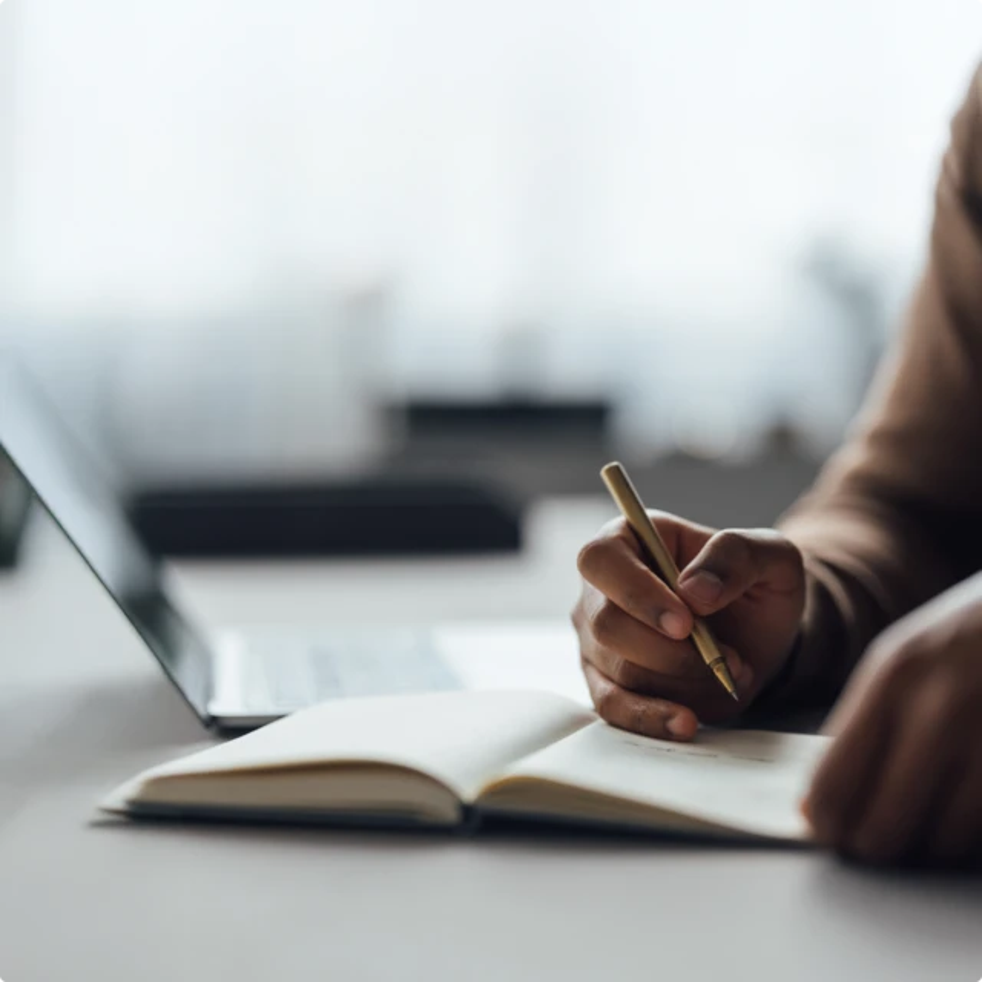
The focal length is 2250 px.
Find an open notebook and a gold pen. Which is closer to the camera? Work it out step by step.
Open notebook: at (484, 772), depth: about 80.2 cm
Gold pen: at (665, 566), depth: about 91.3 cm
Comparison: 80.2 < 91.3
Answer: open notebook
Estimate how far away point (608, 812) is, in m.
0.78
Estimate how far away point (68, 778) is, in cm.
87.5
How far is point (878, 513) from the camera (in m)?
1.24
